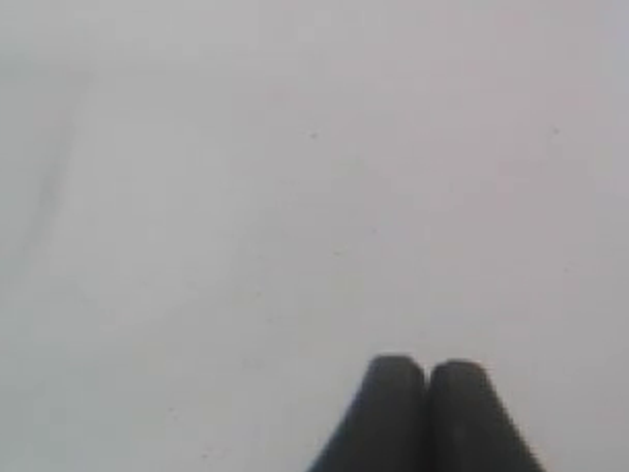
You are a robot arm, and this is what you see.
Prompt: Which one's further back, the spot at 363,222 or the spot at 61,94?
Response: the spot at 61,94

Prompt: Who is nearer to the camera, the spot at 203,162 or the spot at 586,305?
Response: the spot at 586,305

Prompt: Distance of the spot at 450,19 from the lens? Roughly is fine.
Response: ~19 in

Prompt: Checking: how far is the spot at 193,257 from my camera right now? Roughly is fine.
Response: ~15 in

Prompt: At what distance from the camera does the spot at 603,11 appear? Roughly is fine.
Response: ~19 in

